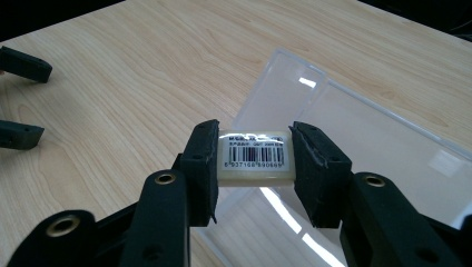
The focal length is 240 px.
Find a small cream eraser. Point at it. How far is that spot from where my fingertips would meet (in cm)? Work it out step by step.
Where the fingertips would meet: pixel (254, 147), depth ≈ 11.2 cm
Small cream eraser: pixel (256, 161), depth ≈ 9.5 cm
Ahead = object depth - fingertip depth = 9.5 - 11.2 = -1.7 cm
Right of the fingertips ≈ -0.1 cm
Down from the fingertips ≈ 0.5 cm
Total distance = sqrt(ahead^2 + right^2 + down^2) = sqrt((-1.7)^2 + (-0.1)^2 + 0.5^2) = 1.8 cm
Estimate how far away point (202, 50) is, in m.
0.300
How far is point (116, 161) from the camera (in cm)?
20.2
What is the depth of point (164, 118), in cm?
23.1
